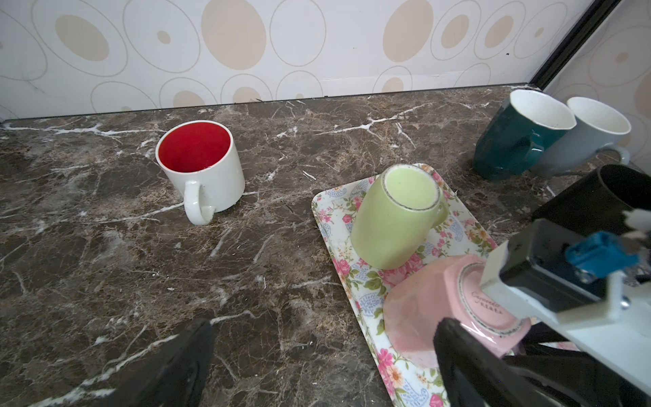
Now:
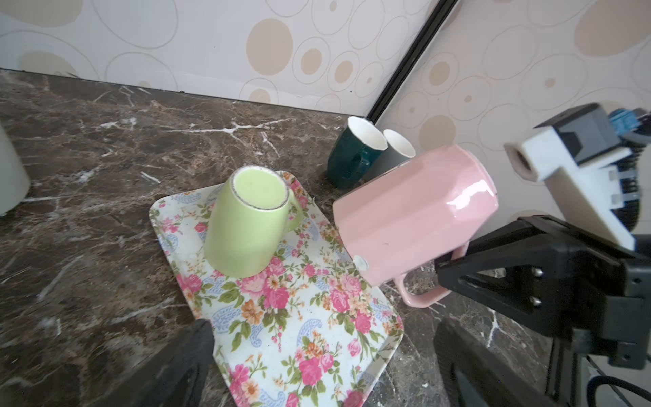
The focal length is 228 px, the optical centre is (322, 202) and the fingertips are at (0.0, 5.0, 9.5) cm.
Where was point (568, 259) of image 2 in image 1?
out of view
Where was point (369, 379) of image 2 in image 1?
out of view
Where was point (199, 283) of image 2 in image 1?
[348, 268]
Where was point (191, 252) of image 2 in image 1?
[341, 240]
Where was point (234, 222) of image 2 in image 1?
[383, 219]
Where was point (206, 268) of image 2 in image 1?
[353, 255]
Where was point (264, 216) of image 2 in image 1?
[414, 216]
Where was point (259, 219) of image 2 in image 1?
[408, 219]
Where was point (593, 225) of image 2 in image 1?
out of view
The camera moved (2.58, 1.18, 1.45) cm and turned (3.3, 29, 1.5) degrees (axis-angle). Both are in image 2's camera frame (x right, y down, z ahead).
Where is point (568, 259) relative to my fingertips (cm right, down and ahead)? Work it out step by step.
Match in image 1: out of view, so can't triangulate
Depth: about 14.9 cm
Right of the camera: about 16.1 cm
Down from the camera: about 3.5 cm
Offset = (right, down, depth) - fingertips = (16.1, 3.5, 14.9) - (0.0, 5.0, 9.5) = (16.1, -1.5, 5.4) cm
Between the fingers? no
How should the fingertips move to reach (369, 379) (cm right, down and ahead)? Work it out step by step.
Match in image 1: out of view, so can't triangulate
Depth: about 25.5 cm
Right of the camera: about 5.2 cm
Down from the camera: about 18.5 cm
Offset = (right, down, depth) - fingertips = (5.2, 18.5, 25.5) - (0.0, 5.0, 9.5) = (5.2, 13.5, 16.0) cm
Between the fingers? no
